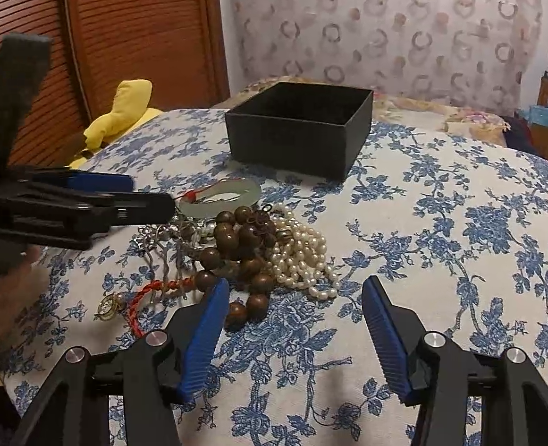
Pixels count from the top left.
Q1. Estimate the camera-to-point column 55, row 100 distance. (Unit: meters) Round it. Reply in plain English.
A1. About 0.66m.

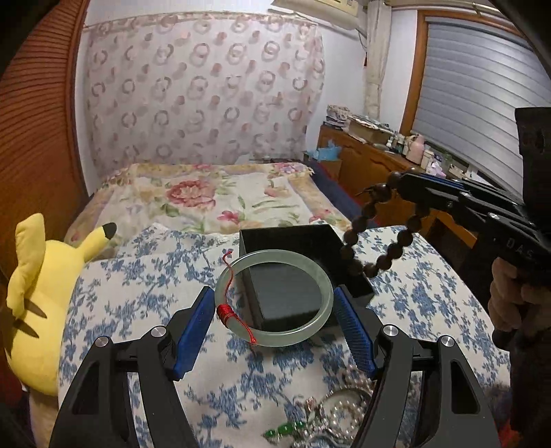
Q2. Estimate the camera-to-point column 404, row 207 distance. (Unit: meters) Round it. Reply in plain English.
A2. About 1.31m.

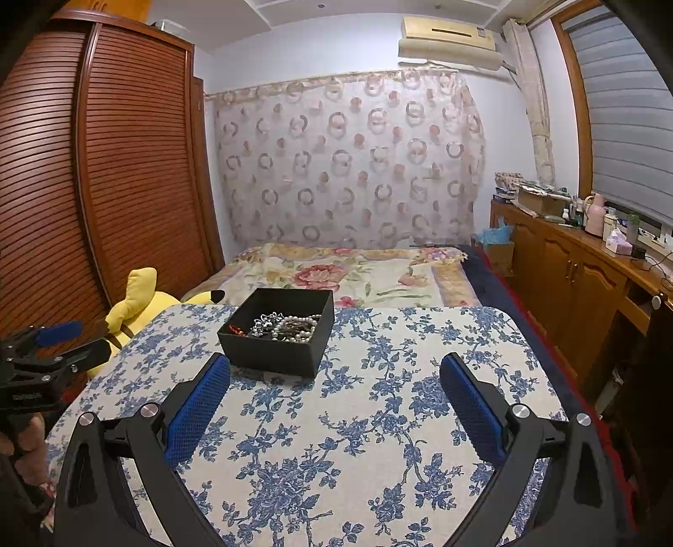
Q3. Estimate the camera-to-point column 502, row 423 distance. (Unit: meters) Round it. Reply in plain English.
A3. About 0.06m.

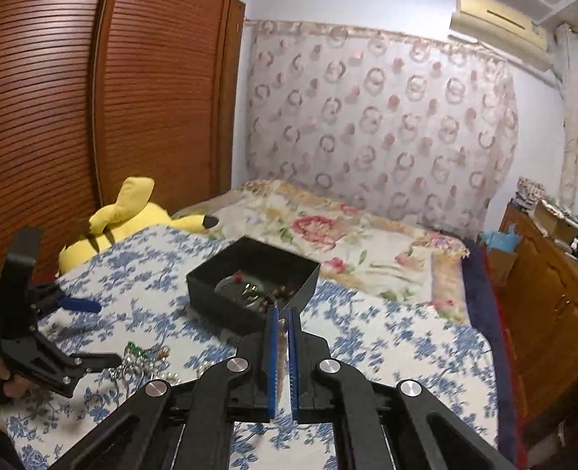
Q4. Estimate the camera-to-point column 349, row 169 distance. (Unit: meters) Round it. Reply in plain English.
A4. About 2.06m.

